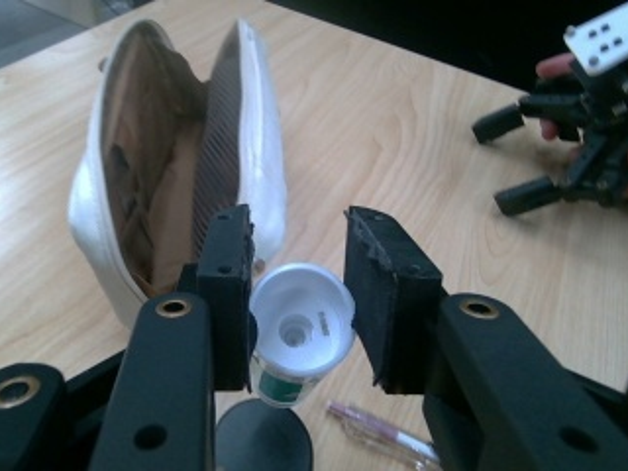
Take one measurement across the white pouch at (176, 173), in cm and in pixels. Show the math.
True size ≈ 9.4 cm
Opposite edges: (77, 173), (283, 173)
Apparent size = 283 - 77 = 206 px
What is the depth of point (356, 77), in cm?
46.8
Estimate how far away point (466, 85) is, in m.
0.480
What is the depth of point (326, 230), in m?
0.315
